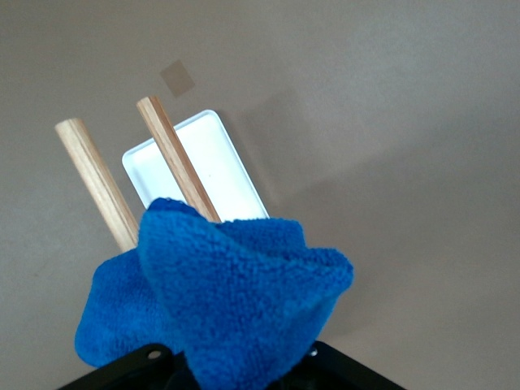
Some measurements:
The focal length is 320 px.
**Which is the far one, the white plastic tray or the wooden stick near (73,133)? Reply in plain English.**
Probably the white plastic tray.

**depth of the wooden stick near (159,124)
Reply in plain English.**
About 20.3 centimetres from the camera.

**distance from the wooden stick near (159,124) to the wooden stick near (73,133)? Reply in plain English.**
Around 4.9 centimetres, point to point.

